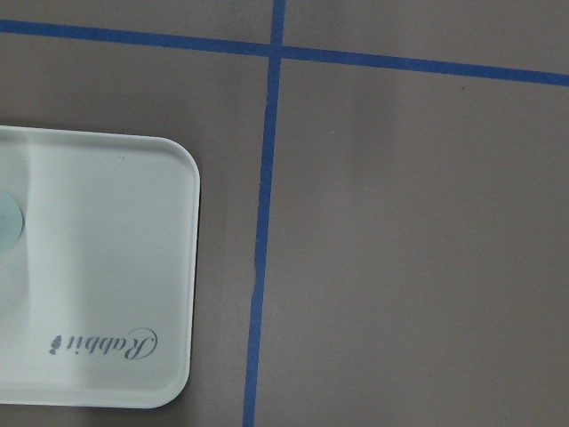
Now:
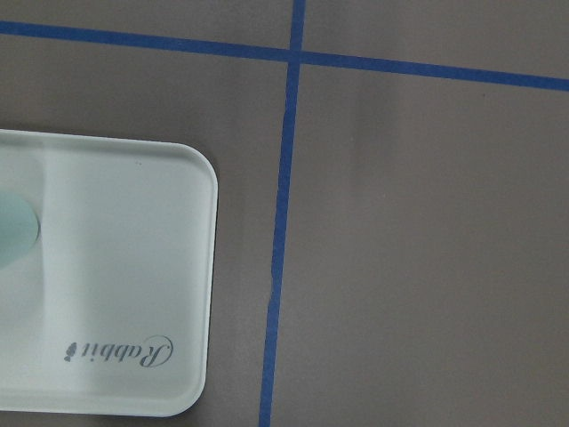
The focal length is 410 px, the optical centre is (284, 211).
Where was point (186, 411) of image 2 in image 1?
[170, 403]
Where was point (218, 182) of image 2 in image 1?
[200, 176]
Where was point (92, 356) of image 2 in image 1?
[77, 349]
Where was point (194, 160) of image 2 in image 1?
[176, 154]
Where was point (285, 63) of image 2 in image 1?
[266, 58]
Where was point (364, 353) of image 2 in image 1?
[348, 345]
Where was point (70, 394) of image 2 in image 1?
[55, 387]
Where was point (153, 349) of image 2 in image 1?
[137, 341]
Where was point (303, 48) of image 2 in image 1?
[284, 43]
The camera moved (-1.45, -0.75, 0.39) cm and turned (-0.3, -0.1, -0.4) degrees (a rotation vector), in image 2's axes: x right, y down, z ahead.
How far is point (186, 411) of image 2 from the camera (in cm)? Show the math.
Match in image 1: (170, 403)
Lens distortion: small
Without the rotation = (170, 403) rotated by (0.3, 0.1, 0.4) degrees = (170, 400)
Parallax in x = 170 − 186 = -16 px
Pixels from centre = 170 − 284 = -114 px
Depth = (focal length × move right − pixels from centre × move ahead) ÷ parallax = (410 × (-1.45) − (-114) × 0.39) ÷ (-16) = (-594.5 − (-44.46)) ÷ (-16) = -550.04 ÷ (-16) = 34.4 cm
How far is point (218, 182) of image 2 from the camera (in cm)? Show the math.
Match in image 1: (200, 176)
Lens distortion: small
Without the rotation = (200, 176) rotated by (0.3, 0.1, 0.4) degrees = (201, 173)
Parallax in x = 201 − 218 = -17 px
Pixels from centre = 201 − 284 = -83 px
Depth = (focal length × move right − pixels from centre × move ahead) ÷ parallax = (410 × (-1.45) − (-83) × 0.39) ÷ (-17) = (-594.5 − (-32.37)) ÷ (-17) = -562.13 ÷ (-17) = 33.1 cm
